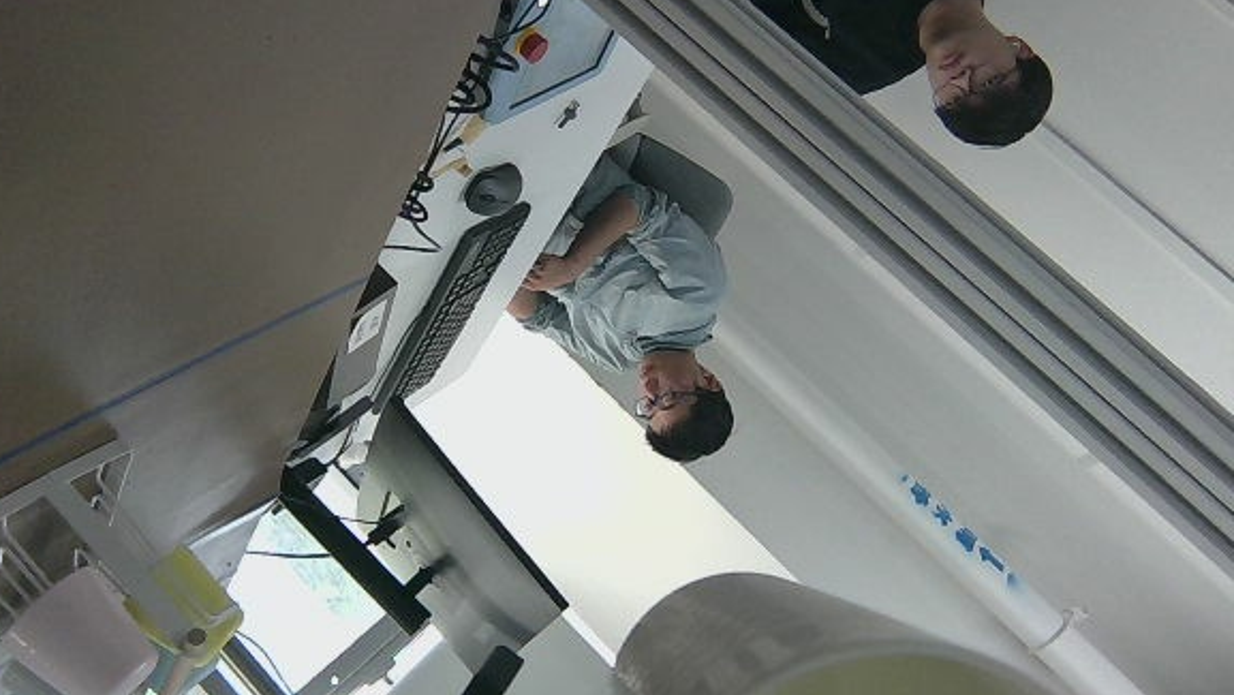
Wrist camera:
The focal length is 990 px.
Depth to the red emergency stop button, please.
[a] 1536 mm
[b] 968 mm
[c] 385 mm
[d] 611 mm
b
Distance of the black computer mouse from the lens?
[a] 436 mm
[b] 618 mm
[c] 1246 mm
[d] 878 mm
c
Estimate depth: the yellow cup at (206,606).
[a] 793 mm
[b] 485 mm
a
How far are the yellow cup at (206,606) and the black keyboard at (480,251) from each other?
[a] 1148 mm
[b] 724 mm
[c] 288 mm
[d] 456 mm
b
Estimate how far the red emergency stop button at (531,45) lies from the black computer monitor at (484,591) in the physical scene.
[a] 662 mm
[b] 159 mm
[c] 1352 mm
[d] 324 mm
a
